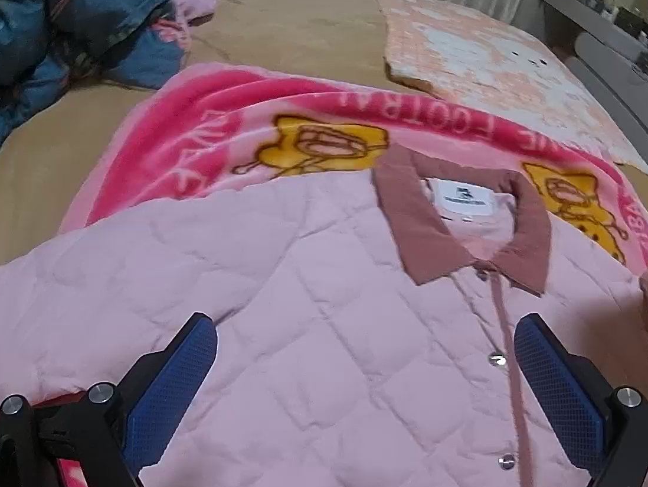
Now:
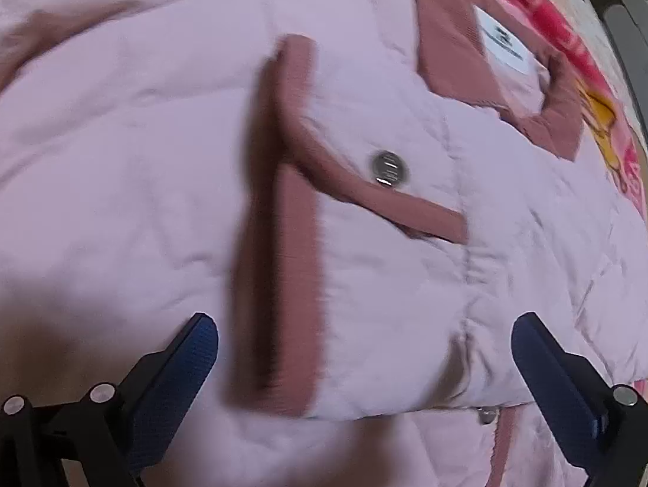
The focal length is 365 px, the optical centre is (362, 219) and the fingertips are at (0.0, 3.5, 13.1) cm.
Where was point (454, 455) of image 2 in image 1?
out of view
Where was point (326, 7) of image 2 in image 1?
[334, 261]
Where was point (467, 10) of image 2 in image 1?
[425, 205]
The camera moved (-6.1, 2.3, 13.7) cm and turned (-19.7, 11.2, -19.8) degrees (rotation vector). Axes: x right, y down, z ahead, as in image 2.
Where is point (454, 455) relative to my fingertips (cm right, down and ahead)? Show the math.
In image 1: out of view, so can't triangulate
Estimated depth ≈ 15.0 cm
Right of the camera ≈ 4.6 cm
Down from the camera ≈ 11.8 cm
Offset = (right, down, depth) - fingertips = (4.6, 11.8, 15.0) - (0.0, 3.5, 13.1) = (4.6, 8.3, 1.9) cm
Is that point where the fingertips would close? no
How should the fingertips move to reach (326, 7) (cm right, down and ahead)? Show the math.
In image 1: (334, 261)
Lens distortion: too large to triangulate
Estimated depth ≈ 17.7 cm
Right of the camera ≈ -2.0 cm
Down from the camera ≈ -11.7 cm
Offset = (right, down, depth) - fingertips = (-2.0, -11.7, 17.7) - (0.0, 3.5, 13.1) = (-2.0, -15.2, 4.6) cm
Is that point where the fingertips would close? no
